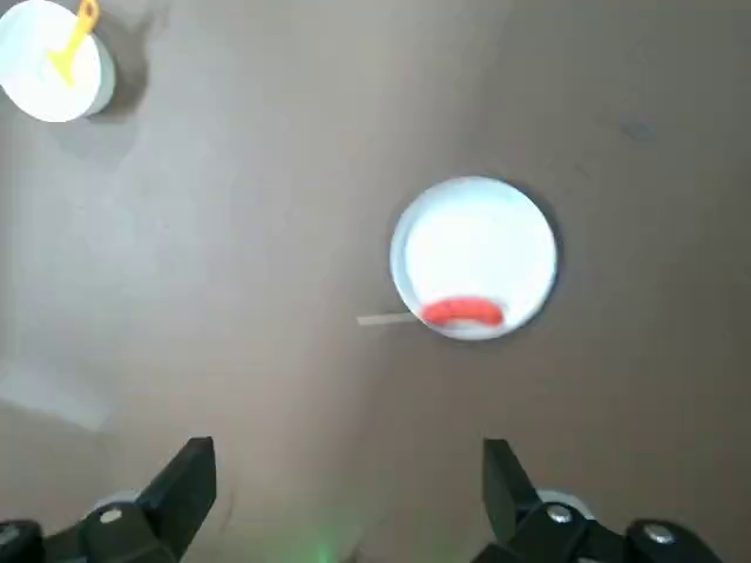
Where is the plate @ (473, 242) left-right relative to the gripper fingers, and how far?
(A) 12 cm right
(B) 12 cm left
A
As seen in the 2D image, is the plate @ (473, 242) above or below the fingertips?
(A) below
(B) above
B
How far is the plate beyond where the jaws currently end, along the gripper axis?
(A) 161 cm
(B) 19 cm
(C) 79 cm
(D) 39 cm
D
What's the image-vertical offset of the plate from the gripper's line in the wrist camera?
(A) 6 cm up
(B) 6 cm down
A
